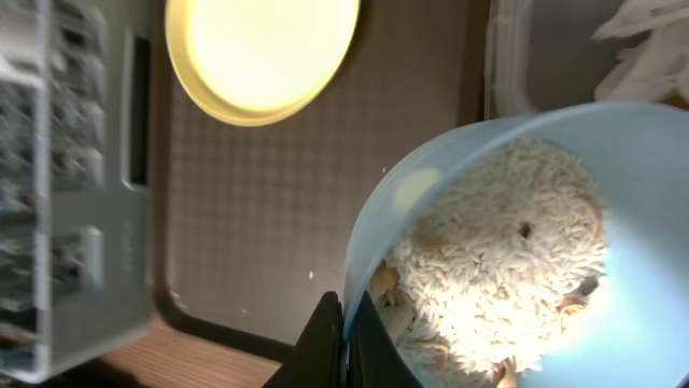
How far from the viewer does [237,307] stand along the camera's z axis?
0.332 metres

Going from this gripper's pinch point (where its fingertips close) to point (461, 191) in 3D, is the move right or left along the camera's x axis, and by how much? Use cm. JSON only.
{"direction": "right", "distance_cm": 3.8}

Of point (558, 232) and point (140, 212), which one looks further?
point (140, 212)

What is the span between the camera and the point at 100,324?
0.327 metres

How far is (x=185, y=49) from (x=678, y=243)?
1.185 feet

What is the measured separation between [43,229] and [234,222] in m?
0.146

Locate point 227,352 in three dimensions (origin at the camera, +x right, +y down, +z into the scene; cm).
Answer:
(-11.2, 15.8, 34.2)

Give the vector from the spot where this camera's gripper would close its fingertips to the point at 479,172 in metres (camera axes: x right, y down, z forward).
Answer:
(0.043, -0.041, 0.014)

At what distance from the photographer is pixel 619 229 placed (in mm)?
113

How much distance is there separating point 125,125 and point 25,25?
109mm

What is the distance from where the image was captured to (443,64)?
253mm

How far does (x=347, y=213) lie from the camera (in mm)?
286

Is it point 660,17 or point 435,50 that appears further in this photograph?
point 435,50

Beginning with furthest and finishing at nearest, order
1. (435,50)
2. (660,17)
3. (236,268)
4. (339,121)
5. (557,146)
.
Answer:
1. (236,268)
2. (339,121)
3. (435,50)
4. (660,17)
5. (557,146)

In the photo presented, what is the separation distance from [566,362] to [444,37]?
0.215 meters

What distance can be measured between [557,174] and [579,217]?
0.056ft

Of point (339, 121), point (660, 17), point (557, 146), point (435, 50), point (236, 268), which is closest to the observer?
point (557, 146)

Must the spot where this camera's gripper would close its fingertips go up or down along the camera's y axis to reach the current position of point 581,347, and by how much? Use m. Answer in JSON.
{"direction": "down", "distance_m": 0.020}

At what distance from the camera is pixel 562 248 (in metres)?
0.115

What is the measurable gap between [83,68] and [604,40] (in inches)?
15.30

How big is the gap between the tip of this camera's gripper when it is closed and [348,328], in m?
0.021

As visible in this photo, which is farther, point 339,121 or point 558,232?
point 339,121

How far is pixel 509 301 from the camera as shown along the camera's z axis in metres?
0.115

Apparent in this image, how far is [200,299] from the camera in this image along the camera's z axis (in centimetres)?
34.7

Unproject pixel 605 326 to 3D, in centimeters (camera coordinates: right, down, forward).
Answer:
(9.2, 4.6, 12.0)

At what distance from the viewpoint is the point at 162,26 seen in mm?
333

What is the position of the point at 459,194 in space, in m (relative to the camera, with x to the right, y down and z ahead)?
(0.037, 0.001, 0.110)
